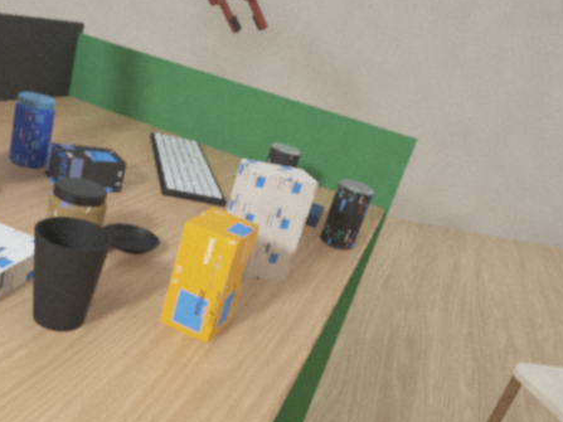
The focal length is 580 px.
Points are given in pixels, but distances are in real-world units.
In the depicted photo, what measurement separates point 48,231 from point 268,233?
34.4cm

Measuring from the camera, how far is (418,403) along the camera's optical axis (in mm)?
2086

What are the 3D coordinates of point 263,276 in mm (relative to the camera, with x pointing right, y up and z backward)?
(-27, -101, -882)

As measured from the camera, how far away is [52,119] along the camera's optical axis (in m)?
1.015

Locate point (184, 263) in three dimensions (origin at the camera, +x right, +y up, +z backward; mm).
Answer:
(-111, -61, -652)

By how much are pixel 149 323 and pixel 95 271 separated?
11.7 cm

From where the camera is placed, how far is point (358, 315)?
260.1cm

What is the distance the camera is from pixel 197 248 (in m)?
0.643

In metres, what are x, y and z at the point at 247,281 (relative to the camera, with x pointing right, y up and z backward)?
(-0.051, -0.106, -0.861)

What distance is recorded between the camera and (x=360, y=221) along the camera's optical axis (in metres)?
1.100

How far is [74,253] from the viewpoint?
1.821ft

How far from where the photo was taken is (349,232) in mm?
1097

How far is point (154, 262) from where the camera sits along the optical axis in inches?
32.37

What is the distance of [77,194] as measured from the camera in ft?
2.348
